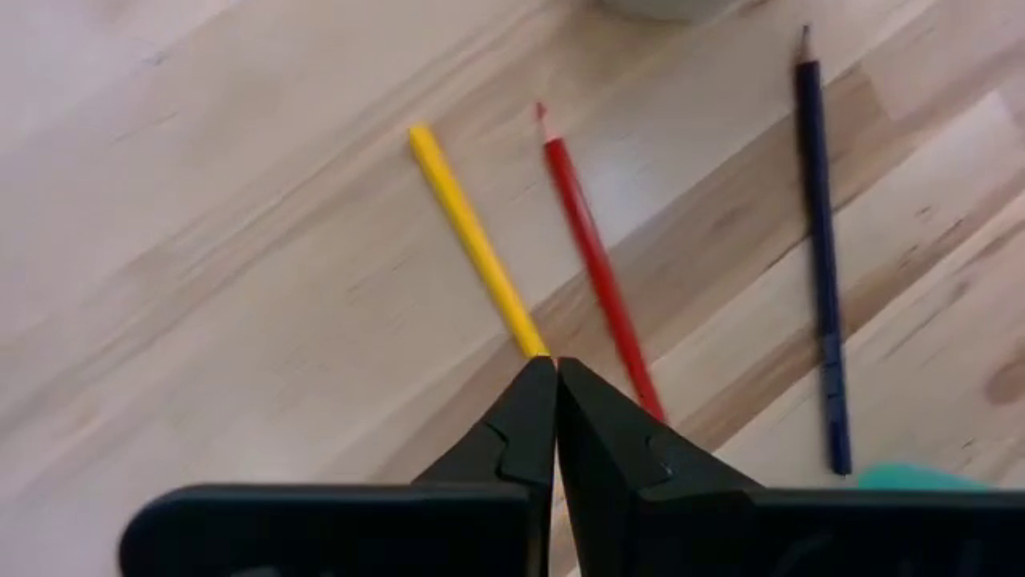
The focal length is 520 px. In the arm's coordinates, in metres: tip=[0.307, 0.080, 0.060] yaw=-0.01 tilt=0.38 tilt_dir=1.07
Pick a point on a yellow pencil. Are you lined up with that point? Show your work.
Yellow pencil: pixel (476, 246)
Where the gripper would land: (507, 343)
Gap right in the image ≈ -0.011 m
Gap up in the image ≈ 0.034 m
Image right, in the arm's axes = (cos(yaw), sin(yaw)) = (cos(-0.01), sin(-0.01)) = (1.000, -0.010)
Image up, in the arm's axes = (-sin(yaw), cos(yaw)) = (0.010, 1.000)
Move = gap right × image right + gap up × image up = -0.011 × (1.000, -0.010) + 0.034 × (0.010, 1.000) = (-0.011, 0.034) m
New position = tip + move = (0.307, 0.080) + (-0.011, 0.034) = (0.296, 0.114) m
Distance to move = √((-0.011)² + 0.034²) = 0.036 m
Lined up (within 0.02 m)? 0.036 ≥ 0.02, so no
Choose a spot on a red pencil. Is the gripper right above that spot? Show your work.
Red pencil: pixel (596, 273)
Where the gripper would land: (507, 343)
Gap right in the image ≈ 0.032 m
Gap up in the image ≈ 0.025 m
Image right, in the arm's axes = (cos(yaw), sin(yaw)) = (cos(-0.01), sin(-0.01)) = (1.000, -0.010)
Image up, in the arm's axes = (-sin(yaw), cos(yaw)) = (0.010, 1.000)
Move = gap right × image right + gap up × image up = 0.032 × (1.000, -0.010) + 0.025 × (0.010, 1.000) = (0.032, 0.025) m
New position = tip + move = (0.307, 0.080) + (0.032, 0.025) = (0.339, 0.105) m
Distance to move = √(0.032² + 0.025²) = 0.041 m
Lined up (within 0.02 m)? 0.041 ≥ 0.02, so no
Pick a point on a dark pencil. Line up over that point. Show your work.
Dark pencil: pixel (820, 247)
Where the gripper would land: (507, 343)
Gap right in the image ≈ 0.122 m
Gap up in the image ≈ 0.035 m
Image right, in the arm's axes = (cos(yaw), sin(yaw)) = (cos(-0.01), sin(-0.01)) = (1.000, -0.010)
Image up, in the arm's axes = (-sin(yaw), cos(yaw)) = (0.010, 1.000)
Move = gap right × image right + gap up × image up = 0.122 × (1.000, -0.010) + 0.035 × (0.010, 1.000) = (0.122, 0.034) m
New position = tip + move = (0.307, 0.080) + (0.122, 0.034) = (0.429, 0.114) m
Distance to move = √(0.122² + 0.034²) = 0.127 m
Lined up to begin with (within 0.02 m)? 0.127 ≥ 0.02, so no
